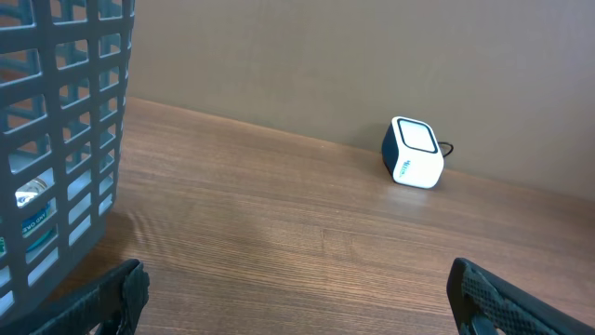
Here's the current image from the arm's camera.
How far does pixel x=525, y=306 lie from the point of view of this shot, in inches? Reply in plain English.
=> Measured from the camera, pixel x=525, y=306 is 2.5 in away.
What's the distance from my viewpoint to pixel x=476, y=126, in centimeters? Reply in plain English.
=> From the viewpoint of this photo, pixel x=476, y=126 is 64.3 cm away.
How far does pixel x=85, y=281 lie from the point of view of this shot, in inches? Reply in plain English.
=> From where the picture was taken, pixel x=85, y=281 is about 10.0 in away.
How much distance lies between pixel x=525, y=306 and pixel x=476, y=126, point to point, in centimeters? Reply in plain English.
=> In the real scene, pixel x=525, y=306 and pixel x=476, y=126 are separated by 67.9 cm, point to point.
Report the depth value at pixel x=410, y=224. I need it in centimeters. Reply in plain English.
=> From the lens, pixel x=410, y=224 is about 44.7 cm away.
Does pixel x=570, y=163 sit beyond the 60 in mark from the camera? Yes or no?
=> No
